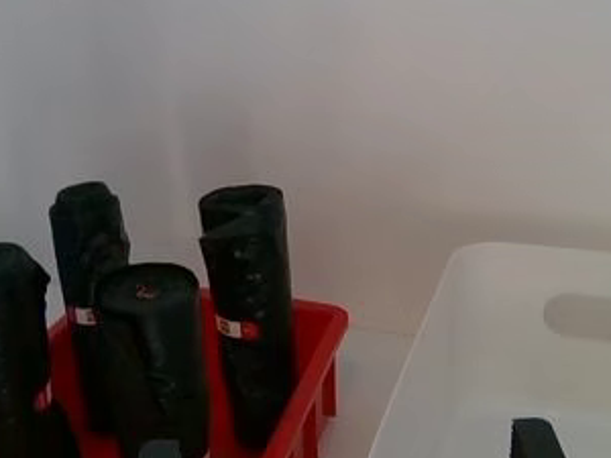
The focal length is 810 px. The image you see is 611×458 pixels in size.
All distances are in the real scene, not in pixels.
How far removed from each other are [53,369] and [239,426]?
0.387 feet

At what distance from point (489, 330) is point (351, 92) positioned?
0.616 ft

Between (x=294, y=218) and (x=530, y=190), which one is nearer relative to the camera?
(x=530, y=190)

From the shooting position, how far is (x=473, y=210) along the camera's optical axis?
564 millimetres

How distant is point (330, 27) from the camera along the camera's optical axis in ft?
1.786

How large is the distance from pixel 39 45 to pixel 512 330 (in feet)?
1.341

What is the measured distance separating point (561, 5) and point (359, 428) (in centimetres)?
29.8

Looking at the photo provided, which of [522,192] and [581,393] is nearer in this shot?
[581,393]

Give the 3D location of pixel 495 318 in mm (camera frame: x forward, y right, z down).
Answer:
(504, 120, 56)

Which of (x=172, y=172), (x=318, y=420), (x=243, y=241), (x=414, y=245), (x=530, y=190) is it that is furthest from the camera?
(x=172, y=172)

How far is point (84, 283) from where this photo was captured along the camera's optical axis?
0.462 metres

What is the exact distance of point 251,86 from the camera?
57.9cm

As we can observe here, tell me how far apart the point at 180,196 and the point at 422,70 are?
21.7cm

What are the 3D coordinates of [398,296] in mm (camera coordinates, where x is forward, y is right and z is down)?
(610, 71, 51)

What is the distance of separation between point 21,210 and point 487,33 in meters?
0.413

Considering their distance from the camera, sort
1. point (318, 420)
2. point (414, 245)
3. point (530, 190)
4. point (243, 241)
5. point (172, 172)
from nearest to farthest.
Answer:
point (243, 241) < point (318, 420) < point (530, 190) < point (414, 245) < point (172, 172)

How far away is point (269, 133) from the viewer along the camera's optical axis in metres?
0.588

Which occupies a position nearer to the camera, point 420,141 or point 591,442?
point 591,442

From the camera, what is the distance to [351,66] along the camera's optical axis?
1.806 feet

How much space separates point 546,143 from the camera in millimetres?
529

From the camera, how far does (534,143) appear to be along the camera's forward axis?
532 millimetres

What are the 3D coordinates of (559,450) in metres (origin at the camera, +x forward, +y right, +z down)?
(0.153, 0.049, 0.042)

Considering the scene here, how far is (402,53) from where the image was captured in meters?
0.536
